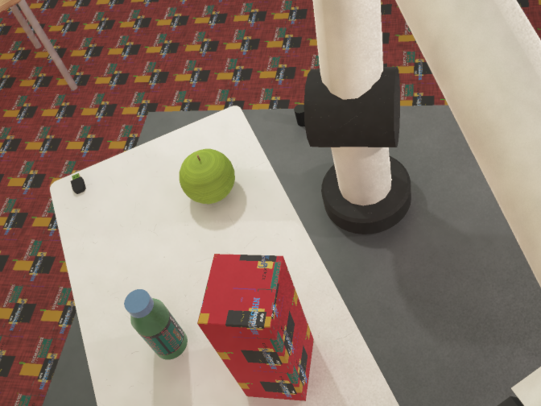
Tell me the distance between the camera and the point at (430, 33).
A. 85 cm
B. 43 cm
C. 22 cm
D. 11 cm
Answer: B. 43 cm
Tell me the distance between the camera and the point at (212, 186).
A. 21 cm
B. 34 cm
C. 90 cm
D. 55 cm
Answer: C. 90 cm
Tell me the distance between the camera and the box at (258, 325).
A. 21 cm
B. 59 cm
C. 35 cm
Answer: B. 59 cm
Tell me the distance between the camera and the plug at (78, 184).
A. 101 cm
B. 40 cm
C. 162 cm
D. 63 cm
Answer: A. 101 cm
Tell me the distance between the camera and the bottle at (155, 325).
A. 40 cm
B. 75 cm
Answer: B. 75 cm
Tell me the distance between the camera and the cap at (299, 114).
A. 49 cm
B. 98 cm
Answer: B. 98 cm
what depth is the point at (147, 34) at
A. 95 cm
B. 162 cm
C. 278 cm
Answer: C. 278 cm
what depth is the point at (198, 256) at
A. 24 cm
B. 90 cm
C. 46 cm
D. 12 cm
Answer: B. 90 cm
